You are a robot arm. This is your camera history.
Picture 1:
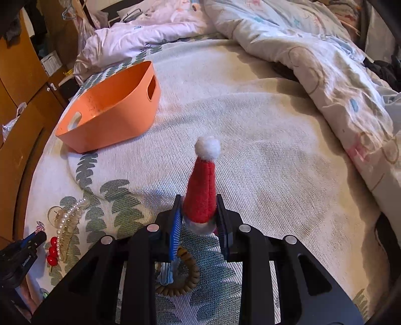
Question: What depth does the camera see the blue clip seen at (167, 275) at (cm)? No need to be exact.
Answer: Roughly 10 cm.

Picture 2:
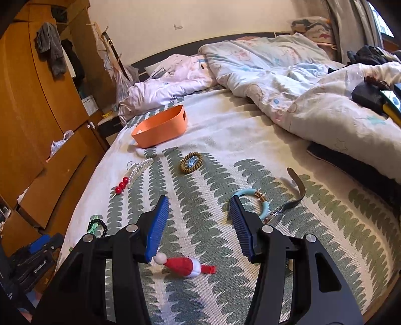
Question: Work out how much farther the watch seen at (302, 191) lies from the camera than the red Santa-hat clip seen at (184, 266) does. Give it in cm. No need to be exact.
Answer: Just about 4 cm.

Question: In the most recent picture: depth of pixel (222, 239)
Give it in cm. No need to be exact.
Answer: Roughly 19 cm.

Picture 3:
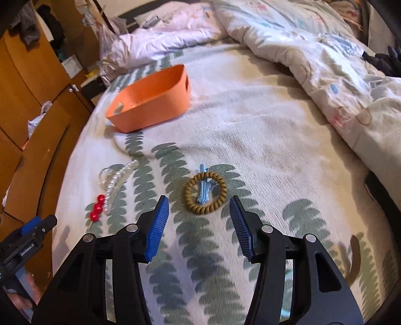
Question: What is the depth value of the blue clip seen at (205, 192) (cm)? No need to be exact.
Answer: Depth: 19 cm.

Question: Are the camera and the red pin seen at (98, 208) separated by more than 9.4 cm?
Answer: Yep

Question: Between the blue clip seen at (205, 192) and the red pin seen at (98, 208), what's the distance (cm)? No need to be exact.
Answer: The distance is about 20 cm.

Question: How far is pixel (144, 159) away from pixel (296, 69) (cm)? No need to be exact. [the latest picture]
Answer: 37 cm

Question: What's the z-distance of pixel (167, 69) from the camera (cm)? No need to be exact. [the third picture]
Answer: The depth is 33 cm.

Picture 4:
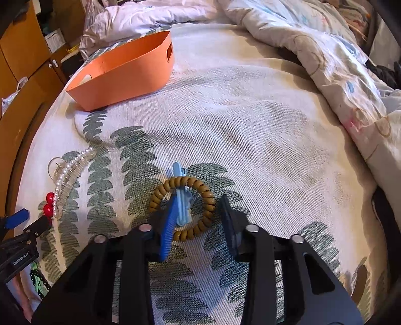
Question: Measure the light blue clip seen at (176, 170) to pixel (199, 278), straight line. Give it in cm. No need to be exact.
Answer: Around 10 cm.

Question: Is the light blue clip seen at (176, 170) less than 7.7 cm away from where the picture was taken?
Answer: Nope

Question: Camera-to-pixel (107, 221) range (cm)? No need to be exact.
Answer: It's about 14 cm away.

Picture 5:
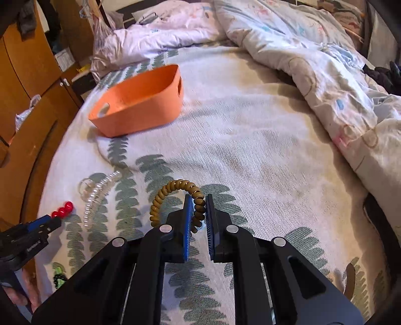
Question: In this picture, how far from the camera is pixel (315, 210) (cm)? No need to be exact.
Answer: It's about 15 cm away.

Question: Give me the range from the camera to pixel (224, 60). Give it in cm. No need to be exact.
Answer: 43 cm or so.

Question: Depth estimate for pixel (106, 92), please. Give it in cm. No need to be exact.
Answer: Roughly 31 cm from the viewpoint.

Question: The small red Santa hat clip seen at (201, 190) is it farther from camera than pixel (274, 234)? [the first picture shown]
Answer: Nope

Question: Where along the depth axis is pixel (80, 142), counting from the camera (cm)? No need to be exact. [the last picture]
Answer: Looks like 30 cm.

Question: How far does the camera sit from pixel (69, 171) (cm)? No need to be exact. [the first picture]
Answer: I'd estimate 21 cm.

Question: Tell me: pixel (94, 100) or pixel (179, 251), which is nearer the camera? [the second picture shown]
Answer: Pixel (179, 251) is in front.

